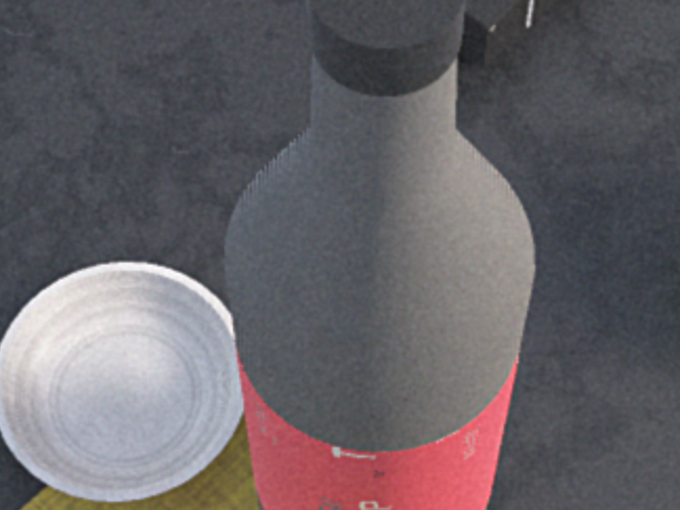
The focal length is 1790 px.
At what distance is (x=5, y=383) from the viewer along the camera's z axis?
23.84 inches

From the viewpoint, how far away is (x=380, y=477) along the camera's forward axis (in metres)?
0.470

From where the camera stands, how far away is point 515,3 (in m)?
0.663

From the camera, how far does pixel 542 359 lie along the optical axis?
62.9cm

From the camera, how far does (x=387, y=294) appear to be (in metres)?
0.400

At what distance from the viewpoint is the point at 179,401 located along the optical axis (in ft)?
2.023

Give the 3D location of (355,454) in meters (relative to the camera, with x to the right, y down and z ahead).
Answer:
(0.004, 0.051, 0.456)

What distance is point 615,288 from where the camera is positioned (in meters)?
0.641

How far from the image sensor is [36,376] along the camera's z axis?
0.617 m

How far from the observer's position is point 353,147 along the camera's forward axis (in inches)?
14.34
